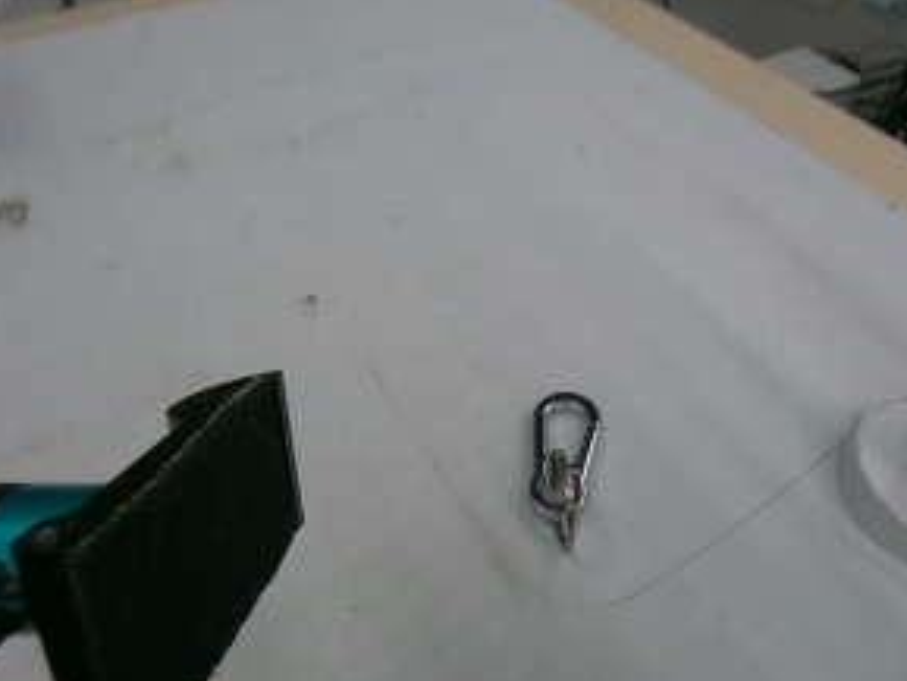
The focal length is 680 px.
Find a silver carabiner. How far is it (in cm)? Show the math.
Pixel: (557, 487)
Edges: (535, 470), (588, 473)
Size in the image = √((588 − 535)² + (473 − 470)²) = 53 px
True size ≈ 1.7 cm
Depth = focal length × true size / size in the image = 680 × 1.7 / 53 = 21.8 cm
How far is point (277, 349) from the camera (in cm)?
25.3
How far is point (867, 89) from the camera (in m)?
1.580
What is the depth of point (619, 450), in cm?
22.4
